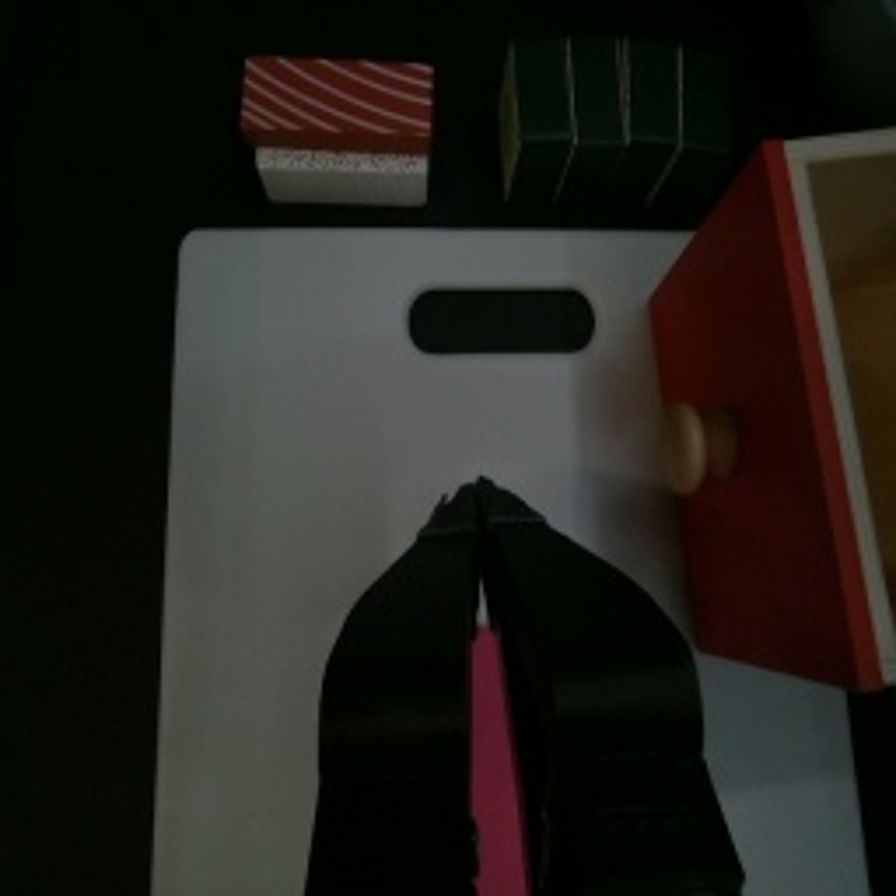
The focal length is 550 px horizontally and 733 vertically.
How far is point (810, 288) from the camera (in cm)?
15.0
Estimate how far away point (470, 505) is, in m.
0.125
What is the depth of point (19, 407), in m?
0.220
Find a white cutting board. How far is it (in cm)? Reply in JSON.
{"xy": [316, 456], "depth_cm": 22.1}
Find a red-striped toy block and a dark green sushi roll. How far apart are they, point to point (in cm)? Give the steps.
Red-striped toy block: pixel (344, 106), depth: about 21.3 cm
Dark green sushi roll: pixel (593, 106), depth: about 21.5 cm
Gap across the image: about 9.8 cm
Depth gap = 21.5 - 21.3 = 0.2 cm
Distance = sqrt(gap across the image^2 + depth gap^2) = sqrt(9.8^2 + 0.2^2) = 9.8 cm
